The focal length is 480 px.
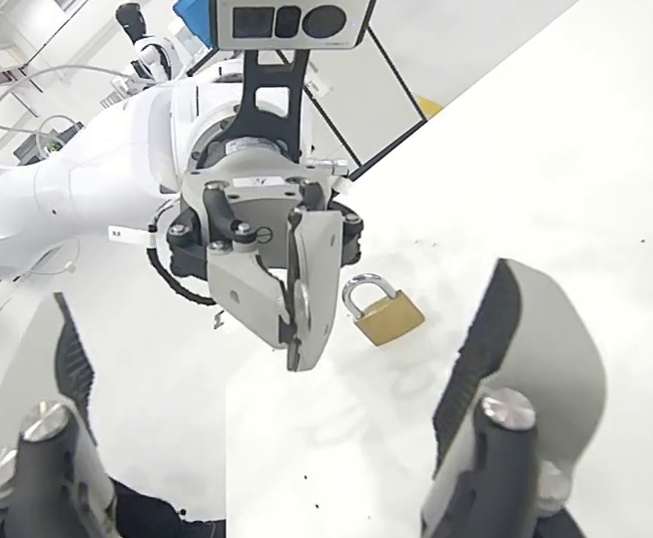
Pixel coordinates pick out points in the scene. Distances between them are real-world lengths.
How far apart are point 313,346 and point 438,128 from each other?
481mm

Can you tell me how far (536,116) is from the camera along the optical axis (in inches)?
18.77

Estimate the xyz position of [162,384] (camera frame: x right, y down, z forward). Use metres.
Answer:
(-0.790, 0.574, 2.267)

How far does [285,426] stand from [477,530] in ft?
1.123

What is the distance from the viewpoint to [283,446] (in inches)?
14.86

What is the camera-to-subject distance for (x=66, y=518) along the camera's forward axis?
0.064 m

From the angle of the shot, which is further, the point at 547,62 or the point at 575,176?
the point at 547,62

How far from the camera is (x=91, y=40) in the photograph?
5329 mm

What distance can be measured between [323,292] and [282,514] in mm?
231

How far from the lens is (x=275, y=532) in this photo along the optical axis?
1.051 feet

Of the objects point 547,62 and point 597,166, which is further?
point 547,62

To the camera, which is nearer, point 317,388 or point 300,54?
point 300,54

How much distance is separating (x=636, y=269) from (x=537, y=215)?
95 mm

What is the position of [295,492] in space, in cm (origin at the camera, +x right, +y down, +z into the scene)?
(-2.0, 15.9, 33.6)

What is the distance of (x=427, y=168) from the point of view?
0.540 meters

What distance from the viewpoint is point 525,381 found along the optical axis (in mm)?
86

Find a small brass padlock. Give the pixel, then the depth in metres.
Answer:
(381, 311), 0.373 metres

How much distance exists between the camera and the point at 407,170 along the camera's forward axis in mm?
563
